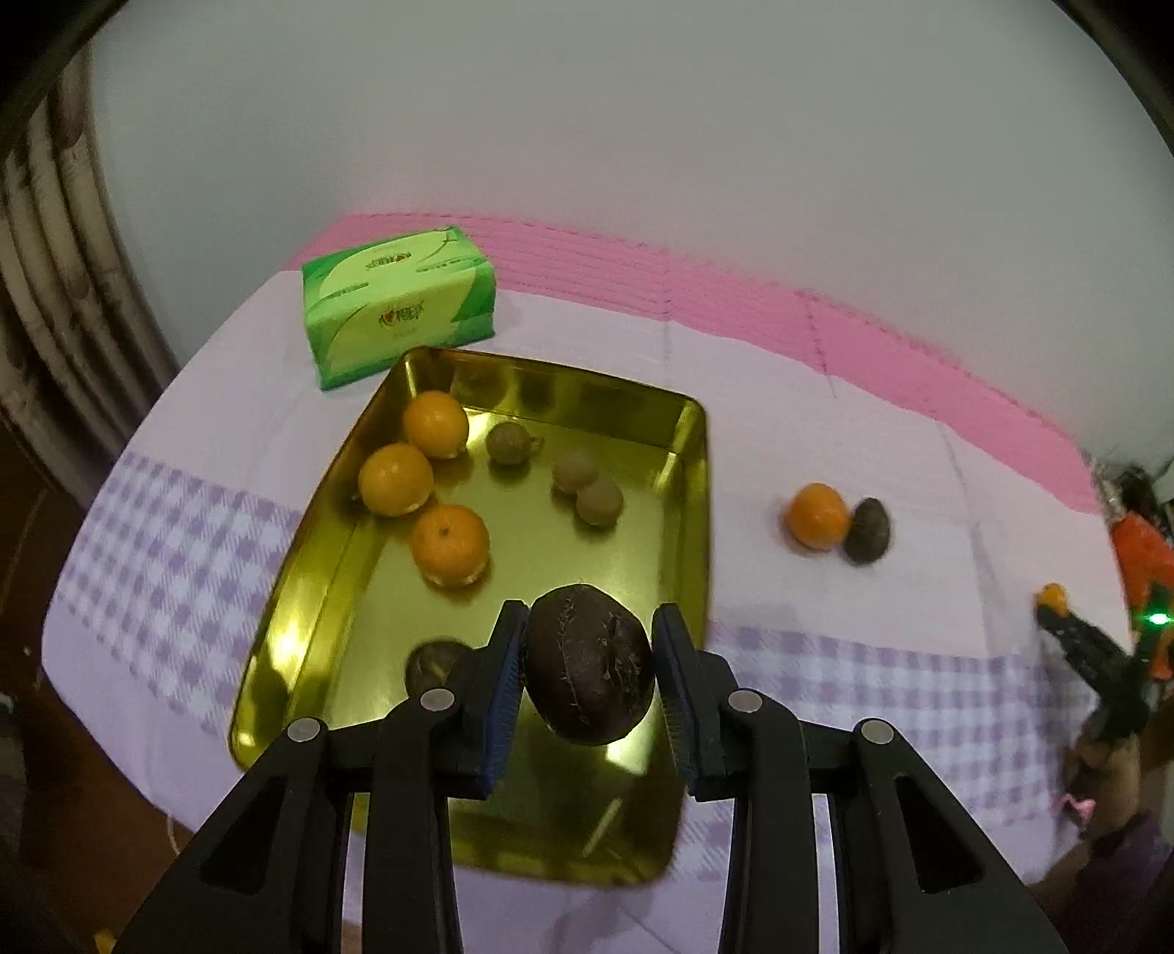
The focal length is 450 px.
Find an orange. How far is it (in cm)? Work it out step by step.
Position in the image: (434, 419)
Endpoints: (435, 390), (435, 459)
Size in the image = 459 - 390 = 69 px
Actual size ≈ 3.8 cm
Depth = focal length * actual size / size in the image = 450 * 3.8 / 69 = 24.8 cm
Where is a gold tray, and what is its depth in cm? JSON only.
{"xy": [572, 813], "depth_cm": 16.5}
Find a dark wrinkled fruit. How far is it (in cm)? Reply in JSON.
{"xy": [585, 650], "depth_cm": 9.2}
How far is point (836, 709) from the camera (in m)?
0.200
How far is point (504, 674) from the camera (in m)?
0.086
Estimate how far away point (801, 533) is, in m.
0.245
